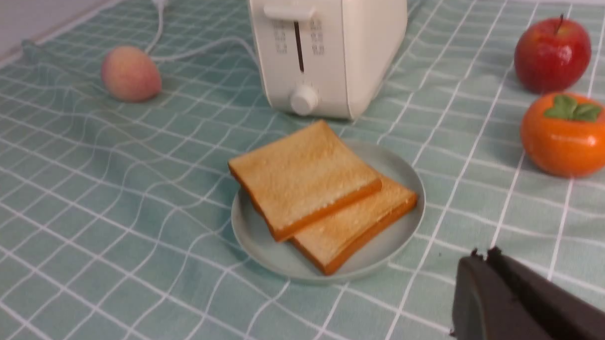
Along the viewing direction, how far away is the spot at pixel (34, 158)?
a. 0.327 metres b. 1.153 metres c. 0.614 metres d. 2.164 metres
c.
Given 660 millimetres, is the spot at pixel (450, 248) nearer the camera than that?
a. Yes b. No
a.
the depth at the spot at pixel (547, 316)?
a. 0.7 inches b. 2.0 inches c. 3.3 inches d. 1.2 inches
c.
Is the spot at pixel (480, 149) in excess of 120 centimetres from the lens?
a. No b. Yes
a.
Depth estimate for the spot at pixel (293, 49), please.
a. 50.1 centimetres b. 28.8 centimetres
a.
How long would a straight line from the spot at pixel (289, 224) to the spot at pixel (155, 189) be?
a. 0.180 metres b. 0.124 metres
a.
